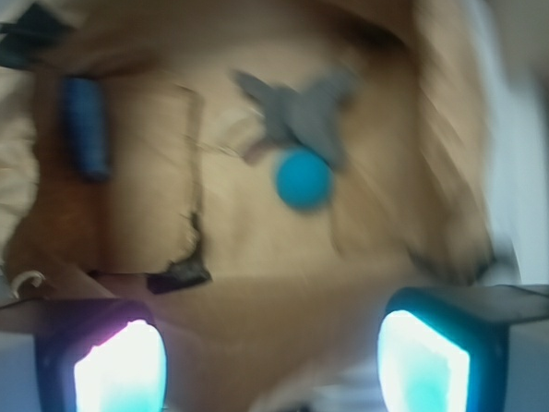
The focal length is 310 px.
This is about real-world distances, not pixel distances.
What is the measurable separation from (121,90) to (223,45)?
0.088 meters

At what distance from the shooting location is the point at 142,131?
23.7 centimetres

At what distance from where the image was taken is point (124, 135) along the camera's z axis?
0.236 m

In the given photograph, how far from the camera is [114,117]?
23.4cm

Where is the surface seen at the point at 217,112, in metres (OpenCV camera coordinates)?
(-0.045, -0.074, 0.237)

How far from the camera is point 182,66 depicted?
0.232 m

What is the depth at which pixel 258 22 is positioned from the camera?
21.5cm

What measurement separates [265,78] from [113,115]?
12.3cm

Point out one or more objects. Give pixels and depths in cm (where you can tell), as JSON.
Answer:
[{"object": "sponge", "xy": [86, 127]}, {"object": "ball", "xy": [302, 178], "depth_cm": 23.5}, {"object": "bag", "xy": [442, 123]}, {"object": "plush", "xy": [302, 113]}]

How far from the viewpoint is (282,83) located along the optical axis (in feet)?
0.755

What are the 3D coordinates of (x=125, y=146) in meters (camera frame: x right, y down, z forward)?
(-0.119, -0.048, 0.237)

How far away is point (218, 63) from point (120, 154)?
0.106 metres

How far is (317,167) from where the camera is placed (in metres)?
0.235

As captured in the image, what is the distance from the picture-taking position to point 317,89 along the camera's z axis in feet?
0.751
